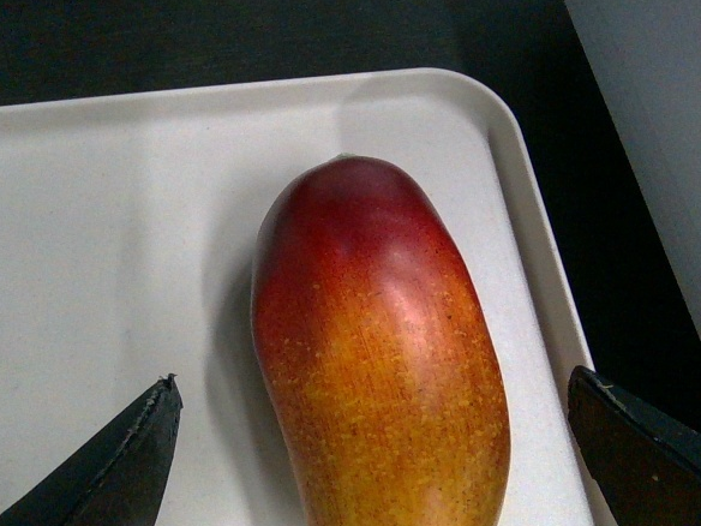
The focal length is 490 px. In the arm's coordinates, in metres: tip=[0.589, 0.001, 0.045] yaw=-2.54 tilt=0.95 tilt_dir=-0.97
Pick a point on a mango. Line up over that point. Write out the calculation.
Mango: pixel (377, 360)
Where the gripper would land: (368, 388)
Offset right in the picture ~ 0.002 m
Offset up in the picture ~ 0.006 m
Picture right, in the arm's axes = (cos(yaw), sin(yaw)) = (cos(-2.54), sin(-2.54)) = (-0.824, -0.566)
Picture up, in the arm's axes = (-sin(yaw), cos(yaw)) = (0.566, -0.824)
Move = offset right * picture right + offset up * picture up = 0.002 * (-0.824, -0.566) + 0.006 * (0.566, -0.824) = (0.002, -0.006) m
Target = tip + move = (0.589, 0.001) + (0.002, -0.006) = (0.591, -0.005) m
Length of the move = sqrt(0.002**2 + (-0.006)**2) = 0.006 m
Lined up to begin with (within 0.02 m)? 0.006 < 0.02, so yes
